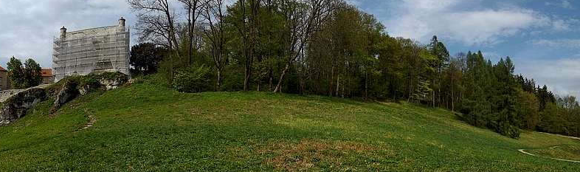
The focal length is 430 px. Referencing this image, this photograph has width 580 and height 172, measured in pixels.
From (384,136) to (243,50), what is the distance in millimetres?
25646

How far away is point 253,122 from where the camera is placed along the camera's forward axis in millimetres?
26355

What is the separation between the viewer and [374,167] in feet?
49.7

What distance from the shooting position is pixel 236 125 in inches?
961

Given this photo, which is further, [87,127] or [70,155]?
[87,127]

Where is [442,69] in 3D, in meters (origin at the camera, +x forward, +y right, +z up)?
(76.46, 27.25, 3.05)

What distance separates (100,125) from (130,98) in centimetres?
1264

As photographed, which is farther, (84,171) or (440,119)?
(440,119)

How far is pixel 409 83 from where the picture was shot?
71249mm

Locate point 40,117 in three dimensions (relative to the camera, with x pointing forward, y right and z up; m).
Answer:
(37.89, -22.34, -2.78)

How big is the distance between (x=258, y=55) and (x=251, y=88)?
3802 millimetres

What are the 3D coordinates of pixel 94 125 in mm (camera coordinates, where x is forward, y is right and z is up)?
(26126, -12052, -2412)

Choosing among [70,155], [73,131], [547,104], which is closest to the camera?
[70,155]

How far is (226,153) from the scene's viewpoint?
16.6 m

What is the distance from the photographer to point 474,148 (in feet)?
81.7

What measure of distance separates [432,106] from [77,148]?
197 feet

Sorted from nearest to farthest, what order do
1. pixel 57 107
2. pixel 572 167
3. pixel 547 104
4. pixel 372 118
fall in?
pixel 572 167 < pixel 372 118 < pixel 57 107 < pixel 547 104

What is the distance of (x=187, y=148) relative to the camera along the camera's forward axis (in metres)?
17.5

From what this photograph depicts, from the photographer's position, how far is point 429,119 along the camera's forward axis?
41335 millimetres

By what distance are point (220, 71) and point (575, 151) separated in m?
35.1

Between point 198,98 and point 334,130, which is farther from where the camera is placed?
point 198,98

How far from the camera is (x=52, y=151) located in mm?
17621

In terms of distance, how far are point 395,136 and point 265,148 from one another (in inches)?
378
